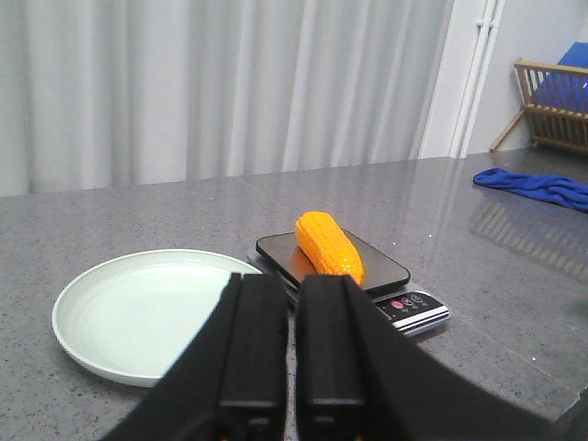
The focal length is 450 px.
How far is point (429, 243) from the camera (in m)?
0.668
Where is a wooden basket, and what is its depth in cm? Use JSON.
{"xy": [554, 87], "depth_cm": 130.9}
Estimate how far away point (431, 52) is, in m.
1.051
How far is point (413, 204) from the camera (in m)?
0.830
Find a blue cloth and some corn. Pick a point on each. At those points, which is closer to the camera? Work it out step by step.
Blue cloth: pixel (560, 190), depth ~ 94.0 cm
Corn: pixel (323, 241), depth ~ 47.0 cm
Compare the depths: 47.0 < 94.0
Closer: corn
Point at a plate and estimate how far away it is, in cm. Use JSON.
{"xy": [127, 316], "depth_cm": 41.5}
